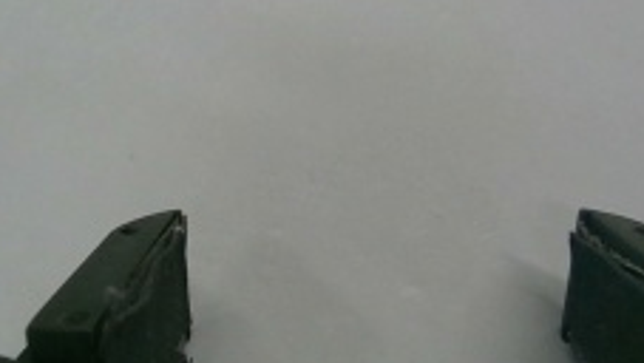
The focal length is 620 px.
Could you estimate how far the point at (x=602, y=52) is from the camera?

14.8 cm.

how far away is the point at (x=375, y=287) from the camera in this shot

11.8 cm.

does the point at (x=75, y=316) sit closer to the lens than the point at (x=259, y=109) does

Yes.

Is the point at (x=304, y=7) nearer the camera than the point at (x=304, y=327), or is it the reverse?

The point at (x=304, y=327).

Measure how far the point at (x=375, y=287) and the point at (x=304, y=327) are from each other.

1.6 cm.

How far back from the lens is the point at (x=358, y=52)?

14.9 cm.

